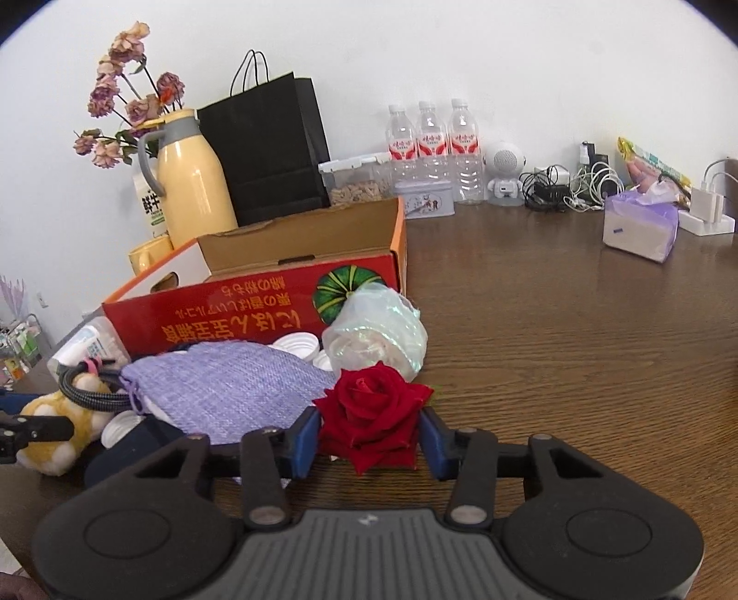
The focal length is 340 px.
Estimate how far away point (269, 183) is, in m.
0.633
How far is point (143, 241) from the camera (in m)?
0.876
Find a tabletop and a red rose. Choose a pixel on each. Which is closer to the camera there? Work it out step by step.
Tabletop: pixel (577, 346), depth ≈ 23.0 cm
Red rose: pixel (371, 416), depth ≈ 13.5 cm
Comparison: 13.5 < 23.0
Closer: red rose
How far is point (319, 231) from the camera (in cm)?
46.9
